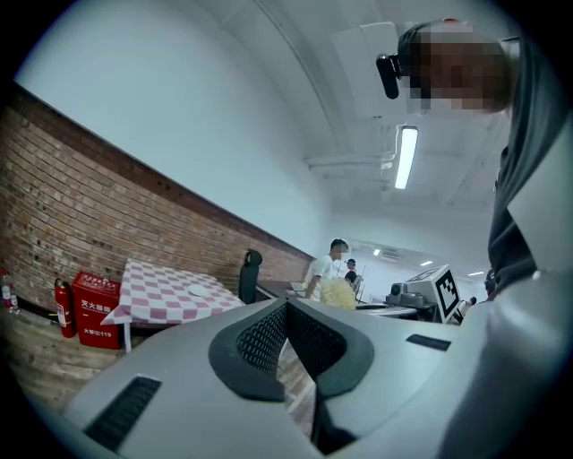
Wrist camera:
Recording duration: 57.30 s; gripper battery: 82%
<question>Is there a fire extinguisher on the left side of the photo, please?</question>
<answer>Yes, there is.</answer>
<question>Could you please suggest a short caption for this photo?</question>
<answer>A fisheye view of a room with a long brick wall and people in the background.</answer>
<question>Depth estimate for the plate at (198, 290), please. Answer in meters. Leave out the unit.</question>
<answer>0.83</answer>
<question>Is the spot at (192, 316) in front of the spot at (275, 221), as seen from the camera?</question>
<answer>yes</answer>
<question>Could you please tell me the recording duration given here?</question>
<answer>57.30 s</answer>
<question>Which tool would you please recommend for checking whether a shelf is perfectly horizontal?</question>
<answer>A spirit level.</answer>
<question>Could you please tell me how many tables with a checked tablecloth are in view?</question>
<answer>There is one table with a checked tablecloth.</answer>
